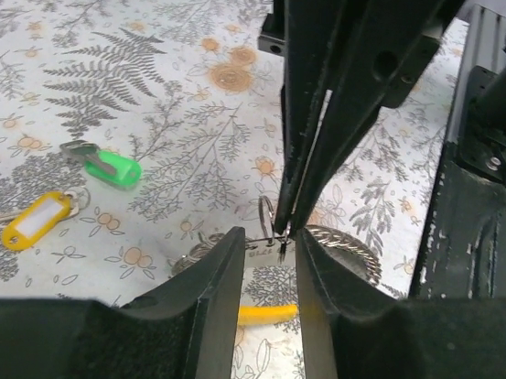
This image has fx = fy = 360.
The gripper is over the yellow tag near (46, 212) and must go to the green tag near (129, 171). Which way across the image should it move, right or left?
right

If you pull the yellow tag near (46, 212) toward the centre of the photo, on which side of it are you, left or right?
right

